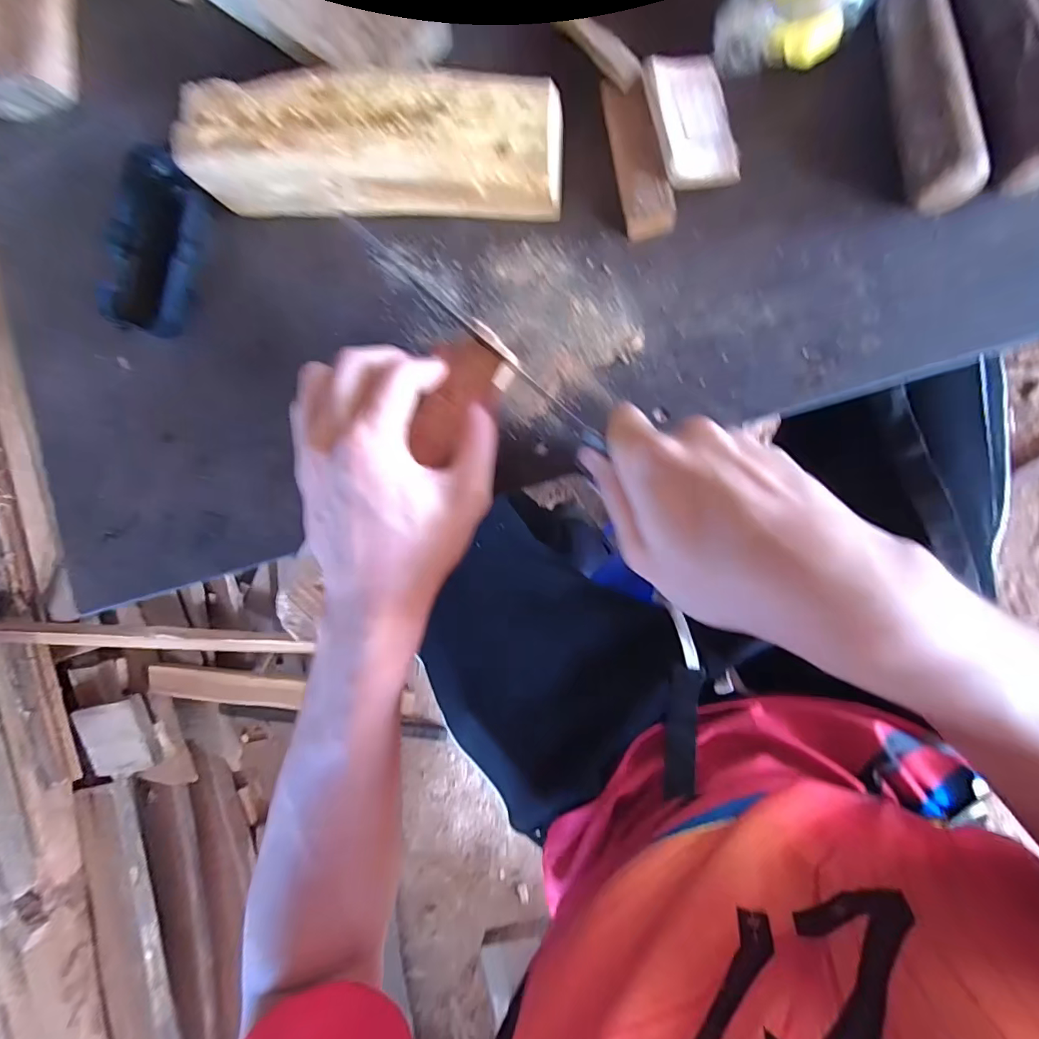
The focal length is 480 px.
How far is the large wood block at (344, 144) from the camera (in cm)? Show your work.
Opposite edges: (171, 142), (564, 144)
Real size ≈ 21.6 cm
Size in the image = √((564 - 171)² + (144 - 142)²) = 393 px
Depth = focal length · real size / size in the image = 480 · 21.6 / 393 = 26.4 cm
